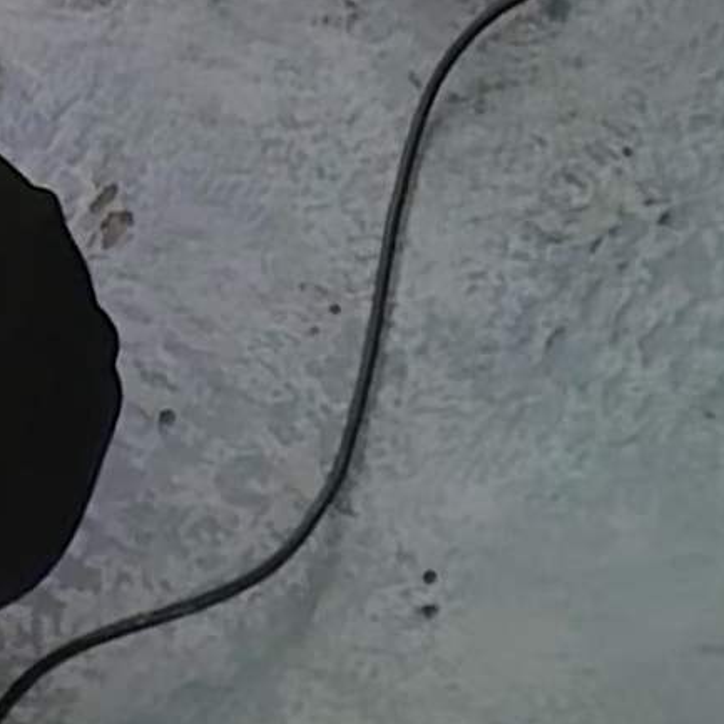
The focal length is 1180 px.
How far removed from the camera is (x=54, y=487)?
0.286m

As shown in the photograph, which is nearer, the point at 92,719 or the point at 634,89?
the point at 92,719

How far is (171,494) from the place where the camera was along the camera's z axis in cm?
61.8

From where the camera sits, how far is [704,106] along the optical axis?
2.173 feet

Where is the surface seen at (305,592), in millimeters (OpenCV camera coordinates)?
(-29, 117, 608)

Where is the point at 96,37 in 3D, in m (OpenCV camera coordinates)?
(-0.153, -0.186, 0.664)

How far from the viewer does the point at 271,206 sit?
0.651 m

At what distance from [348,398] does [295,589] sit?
0.102 m

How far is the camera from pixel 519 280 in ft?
2.119

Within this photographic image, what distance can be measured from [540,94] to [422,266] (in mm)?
122

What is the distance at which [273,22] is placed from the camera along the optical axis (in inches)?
26.16

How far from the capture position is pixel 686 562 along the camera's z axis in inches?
24.58

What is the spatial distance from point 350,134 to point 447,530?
22.6cm

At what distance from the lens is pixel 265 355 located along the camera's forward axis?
63.5 cm

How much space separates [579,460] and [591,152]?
17.3cm

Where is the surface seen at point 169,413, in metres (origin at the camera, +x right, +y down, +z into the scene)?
(-0.102, 0.027, 0.625)

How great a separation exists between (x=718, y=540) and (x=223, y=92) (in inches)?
14.32

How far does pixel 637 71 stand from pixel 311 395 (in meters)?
0.262

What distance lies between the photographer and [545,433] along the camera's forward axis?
24.91 inches
